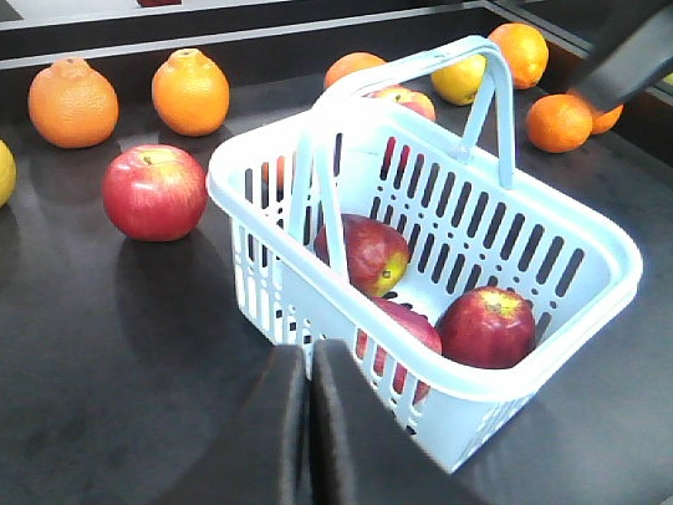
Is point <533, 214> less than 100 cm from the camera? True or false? True
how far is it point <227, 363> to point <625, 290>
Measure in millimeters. Approx. 290 mm
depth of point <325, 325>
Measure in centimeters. Approx. 40.2 cm
